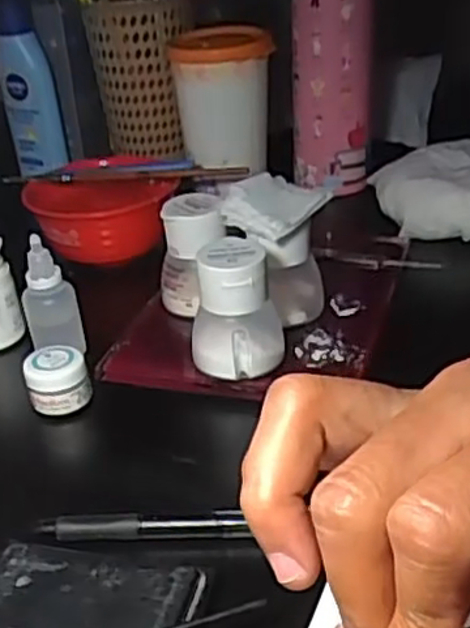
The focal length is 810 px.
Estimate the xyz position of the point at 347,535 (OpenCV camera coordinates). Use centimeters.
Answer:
(2.6, 5.1, 18.4)

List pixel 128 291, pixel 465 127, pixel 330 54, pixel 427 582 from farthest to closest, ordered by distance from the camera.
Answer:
pixel 465 127
pixel 330 54
pixel 128 291
pixel 427 582

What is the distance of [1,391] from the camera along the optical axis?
1.693 feet

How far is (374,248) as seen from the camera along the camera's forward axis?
1.858 feet

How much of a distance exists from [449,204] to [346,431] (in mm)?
390

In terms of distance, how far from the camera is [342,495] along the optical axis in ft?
0.61

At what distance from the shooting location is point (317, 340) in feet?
1.53

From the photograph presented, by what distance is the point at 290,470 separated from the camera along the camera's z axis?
7.86 inches

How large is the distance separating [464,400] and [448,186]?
401 millimetres

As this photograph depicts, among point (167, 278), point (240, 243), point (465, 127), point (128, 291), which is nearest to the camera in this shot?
point (240, 243)

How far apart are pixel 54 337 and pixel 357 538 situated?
319mm

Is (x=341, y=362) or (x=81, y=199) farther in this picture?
(x=81, y=199)

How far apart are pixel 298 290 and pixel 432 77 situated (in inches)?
14.21

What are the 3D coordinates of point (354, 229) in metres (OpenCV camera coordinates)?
(0.083, -0.058, 0.586)

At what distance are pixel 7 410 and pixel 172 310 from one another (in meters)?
0.13

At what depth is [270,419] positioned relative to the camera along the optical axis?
0.668ft

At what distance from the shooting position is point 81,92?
2.487 feet

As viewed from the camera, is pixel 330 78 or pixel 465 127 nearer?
pixel 330 78

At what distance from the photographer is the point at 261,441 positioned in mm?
202

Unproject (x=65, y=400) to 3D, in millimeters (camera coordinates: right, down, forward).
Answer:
(-90, 46, 429)

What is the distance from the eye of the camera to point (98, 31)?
26.59 inches

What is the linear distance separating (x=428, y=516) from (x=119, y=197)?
0.48 m

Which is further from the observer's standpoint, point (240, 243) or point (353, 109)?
point (353, 109)
